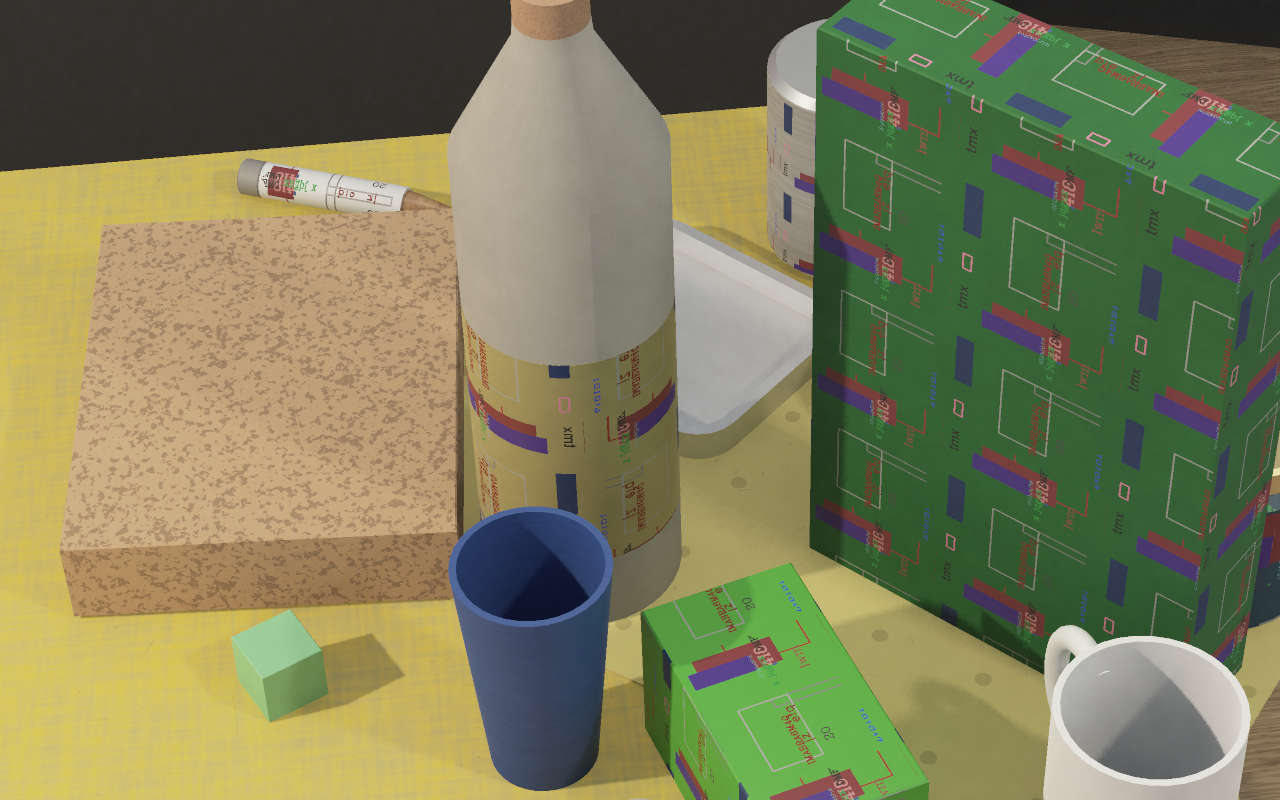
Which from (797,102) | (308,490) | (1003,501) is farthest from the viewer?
(797,102)

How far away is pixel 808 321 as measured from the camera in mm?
1475

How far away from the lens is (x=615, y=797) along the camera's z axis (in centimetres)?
127.5

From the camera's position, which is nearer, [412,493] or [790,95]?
[412,493]

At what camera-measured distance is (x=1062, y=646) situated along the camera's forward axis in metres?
1.23

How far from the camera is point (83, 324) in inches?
58.87

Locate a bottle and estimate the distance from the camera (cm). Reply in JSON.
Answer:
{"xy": [571, 293], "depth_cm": 120.9}

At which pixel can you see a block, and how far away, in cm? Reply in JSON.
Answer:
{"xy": [280, 665], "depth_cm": 129.5}

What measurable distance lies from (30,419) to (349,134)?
48.8cm

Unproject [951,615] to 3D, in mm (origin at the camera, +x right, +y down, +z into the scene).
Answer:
(134, 93, 1332)

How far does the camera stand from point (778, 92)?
1.44 metres

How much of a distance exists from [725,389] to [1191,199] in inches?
15.14

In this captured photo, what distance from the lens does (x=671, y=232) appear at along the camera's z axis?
1.24 metres

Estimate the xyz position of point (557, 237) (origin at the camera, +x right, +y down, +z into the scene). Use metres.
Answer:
(-0.032, -0.063, 1.189)

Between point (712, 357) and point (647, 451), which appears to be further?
point (712, 357)

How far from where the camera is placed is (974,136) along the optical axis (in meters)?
1.15

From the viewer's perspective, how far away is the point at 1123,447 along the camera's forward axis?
1198mm

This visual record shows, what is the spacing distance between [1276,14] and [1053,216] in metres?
1.97

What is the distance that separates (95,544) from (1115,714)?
0.44 meters
